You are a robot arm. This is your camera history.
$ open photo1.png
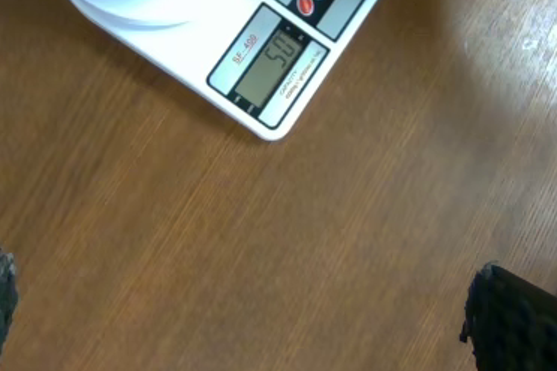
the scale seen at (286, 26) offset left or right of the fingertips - Right by 2.5 cm.
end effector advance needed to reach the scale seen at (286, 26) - 24.7 cm.
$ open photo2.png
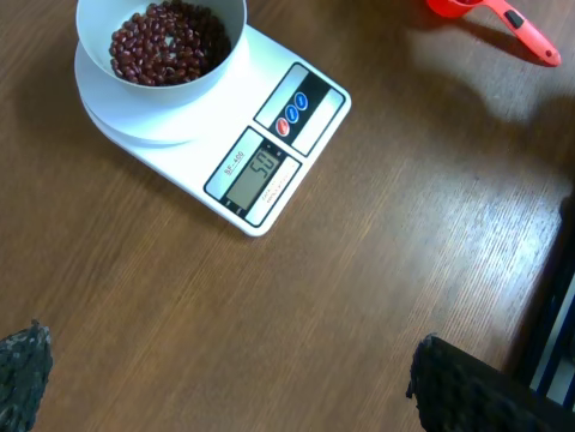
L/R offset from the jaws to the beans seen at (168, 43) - Left by 5.6 cm.
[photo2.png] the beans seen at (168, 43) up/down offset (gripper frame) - Up by 6.0 cm.
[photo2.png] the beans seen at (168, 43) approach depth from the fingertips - 27.1 cm.
